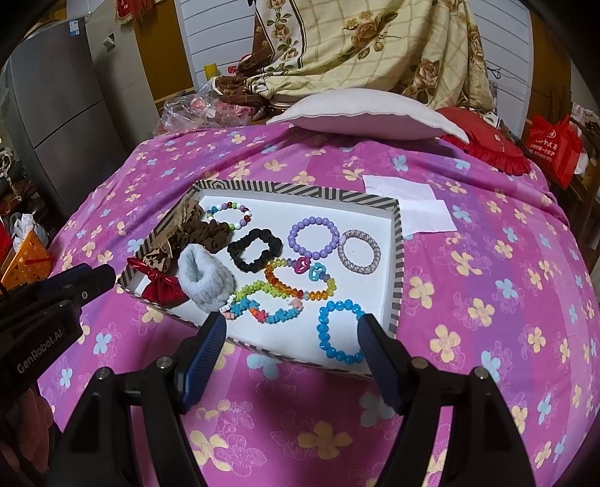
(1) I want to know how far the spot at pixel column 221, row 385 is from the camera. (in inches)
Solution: 7.7 in or so.
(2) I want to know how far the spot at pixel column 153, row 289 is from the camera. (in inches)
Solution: About 9.5 in from the camera.
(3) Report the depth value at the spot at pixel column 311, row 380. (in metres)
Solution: 0.191 m.
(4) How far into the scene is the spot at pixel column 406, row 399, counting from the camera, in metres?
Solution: 0.059 m.
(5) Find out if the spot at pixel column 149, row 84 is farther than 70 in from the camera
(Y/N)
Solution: N
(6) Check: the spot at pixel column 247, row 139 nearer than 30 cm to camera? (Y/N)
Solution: N
